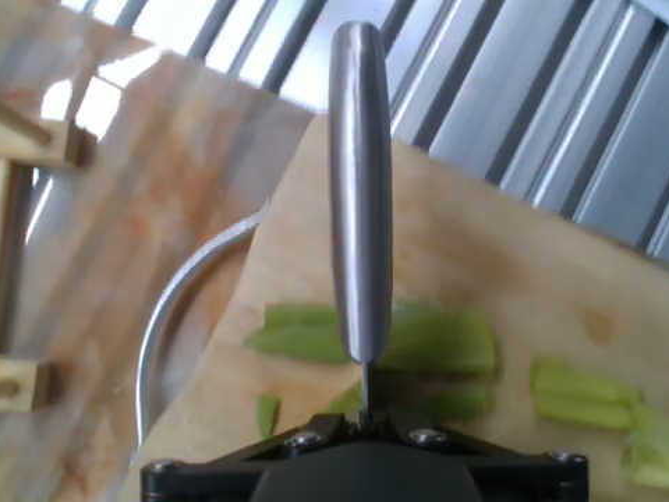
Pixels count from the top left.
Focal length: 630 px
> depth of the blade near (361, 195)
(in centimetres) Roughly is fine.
15
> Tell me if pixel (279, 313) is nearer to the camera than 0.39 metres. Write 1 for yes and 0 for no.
1
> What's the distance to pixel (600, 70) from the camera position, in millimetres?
307
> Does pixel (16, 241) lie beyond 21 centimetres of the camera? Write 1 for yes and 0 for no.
1
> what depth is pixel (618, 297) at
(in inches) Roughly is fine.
11
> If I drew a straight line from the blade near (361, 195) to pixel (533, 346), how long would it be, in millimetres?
160
